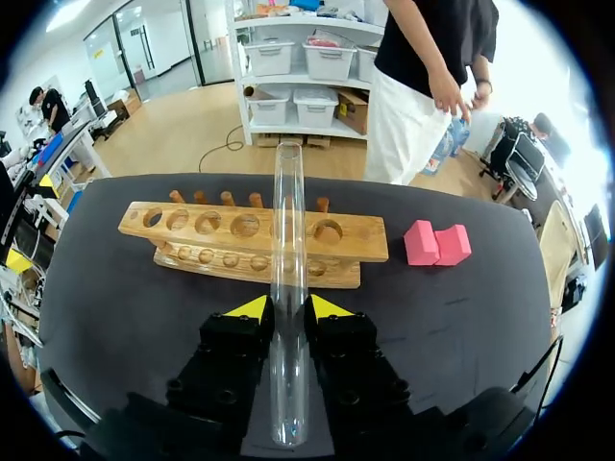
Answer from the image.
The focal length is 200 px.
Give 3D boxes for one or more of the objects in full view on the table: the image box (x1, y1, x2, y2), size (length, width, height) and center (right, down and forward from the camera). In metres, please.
- pink block: [404, 220, 440, 266], [0.043, 0.033, 0.037], [0.138, 0.019, 0.218] m

